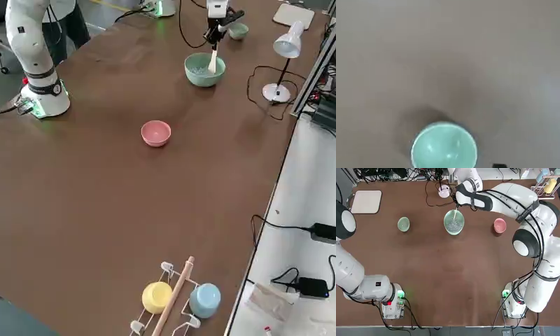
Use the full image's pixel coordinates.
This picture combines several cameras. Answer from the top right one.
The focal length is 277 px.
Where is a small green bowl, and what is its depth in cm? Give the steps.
Location: (445, 154)
Edges: (410, 153), (477, 153)
Apparent size = 477 - 410 = 67 px
Actual size ≈ 12.3 cm
Distance from the camera = focal length * actual size / apparent size = 277 * 12.3 / 67 = 50.9 cm
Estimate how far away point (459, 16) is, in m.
0.51
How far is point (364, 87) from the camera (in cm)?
52.9
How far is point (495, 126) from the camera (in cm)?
55.0
